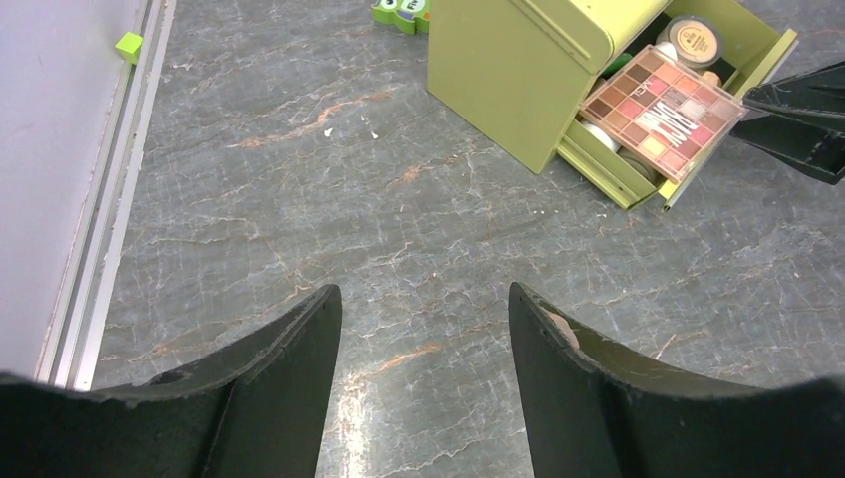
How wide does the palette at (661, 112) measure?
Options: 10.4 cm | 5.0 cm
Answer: 10.4 cm
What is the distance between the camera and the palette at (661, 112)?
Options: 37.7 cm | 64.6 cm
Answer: 37.7 cm
